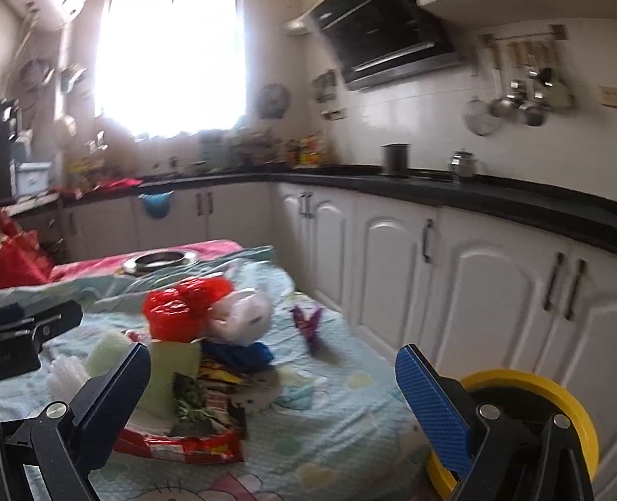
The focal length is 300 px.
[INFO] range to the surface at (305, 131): 2339mm
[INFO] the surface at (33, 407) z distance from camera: 196mm
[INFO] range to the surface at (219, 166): 2095mm
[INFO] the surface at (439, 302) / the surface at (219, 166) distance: 1820mm
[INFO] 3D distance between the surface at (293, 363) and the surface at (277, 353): 30mm
